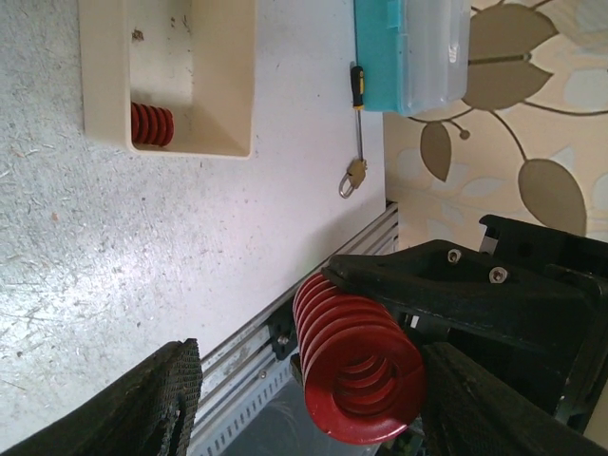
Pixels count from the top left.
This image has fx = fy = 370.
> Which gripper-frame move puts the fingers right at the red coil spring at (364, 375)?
0.013 meters right, 0.001 meters down, 0.003 meters back
